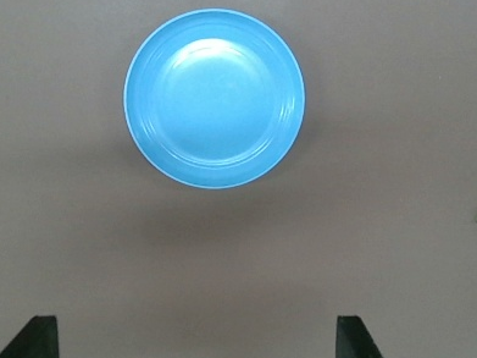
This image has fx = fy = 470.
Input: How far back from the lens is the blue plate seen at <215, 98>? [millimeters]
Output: 535 millimeters
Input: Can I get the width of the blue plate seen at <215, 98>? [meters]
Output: 0.197 meters
